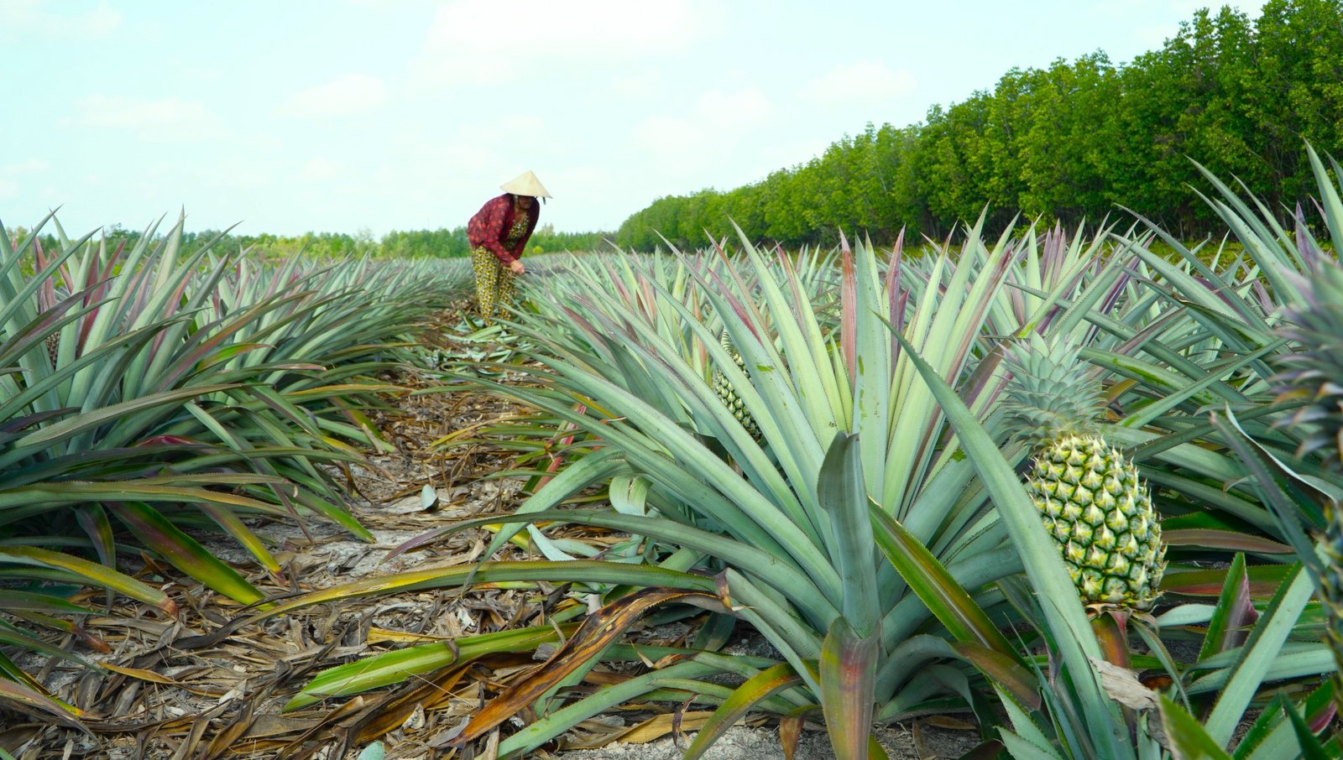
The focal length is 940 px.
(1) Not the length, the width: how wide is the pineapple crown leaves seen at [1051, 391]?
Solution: 105 mm
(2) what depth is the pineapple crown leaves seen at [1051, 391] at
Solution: 913 mm
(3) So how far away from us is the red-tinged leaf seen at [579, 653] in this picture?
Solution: 1042 mm
